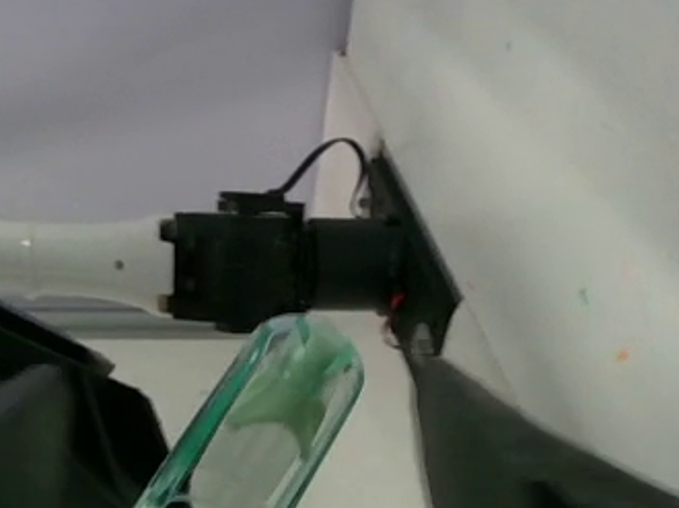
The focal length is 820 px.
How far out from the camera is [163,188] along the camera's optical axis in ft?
2.633

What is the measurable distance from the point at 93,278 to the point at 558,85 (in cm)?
30.2

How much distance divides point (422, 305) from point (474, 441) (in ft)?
1.251

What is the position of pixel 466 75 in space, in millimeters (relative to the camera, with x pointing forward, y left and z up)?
(447, -67, 96)

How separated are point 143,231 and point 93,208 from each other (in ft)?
1.079

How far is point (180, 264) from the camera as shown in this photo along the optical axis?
1.608 ft

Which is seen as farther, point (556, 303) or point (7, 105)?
point (7, 105)

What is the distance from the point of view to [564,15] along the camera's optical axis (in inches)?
13.34

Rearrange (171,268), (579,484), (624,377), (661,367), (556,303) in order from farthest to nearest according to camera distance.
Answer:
(171,268) → (556,303) → (624,377) → (661,367) → (579,484)

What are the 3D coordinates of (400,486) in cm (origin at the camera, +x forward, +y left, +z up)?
(56.3, -4.1, -16.0)

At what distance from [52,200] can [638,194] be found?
63.3cm

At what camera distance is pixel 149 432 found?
0.228 metres

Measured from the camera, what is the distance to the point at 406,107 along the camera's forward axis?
1.815 ft

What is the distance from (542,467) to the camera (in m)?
0.094

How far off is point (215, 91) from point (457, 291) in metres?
0.391

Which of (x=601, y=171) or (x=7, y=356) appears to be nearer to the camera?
(x=7, y=356)

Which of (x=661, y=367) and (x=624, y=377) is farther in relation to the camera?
(x=624, y=377)

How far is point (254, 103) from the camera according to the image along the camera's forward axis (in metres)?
0.770

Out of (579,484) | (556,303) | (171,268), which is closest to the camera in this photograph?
(579,484)

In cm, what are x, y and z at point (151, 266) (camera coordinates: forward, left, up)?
(49.2, 11.6, -0.8)

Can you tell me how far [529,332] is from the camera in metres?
0.366

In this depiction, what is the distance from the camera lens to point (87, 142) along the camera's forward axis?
2.500 ft

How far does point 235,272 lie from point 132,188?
350 mm
